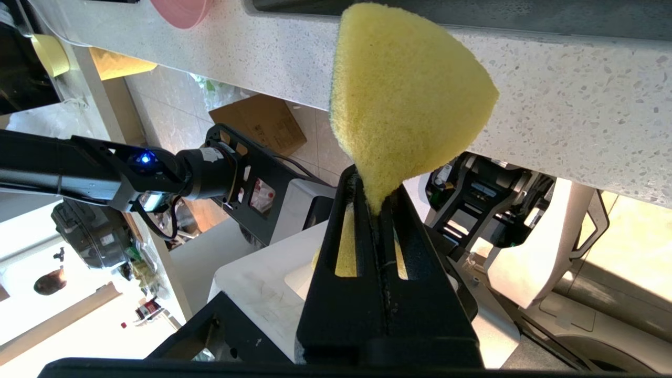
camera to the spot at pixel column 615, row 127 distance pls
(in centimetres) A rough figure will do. around 23 centimetres
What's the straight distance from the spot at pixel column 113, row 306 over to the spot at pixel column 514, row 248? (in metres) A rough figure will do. around 3.50 metres
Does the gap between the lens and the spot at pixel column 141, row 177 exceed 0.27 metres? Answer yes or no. yes
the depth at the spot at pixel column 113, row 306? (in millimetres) around 3134 millimetres
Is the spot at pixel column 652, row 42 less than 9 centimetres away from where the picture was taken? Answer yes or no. no
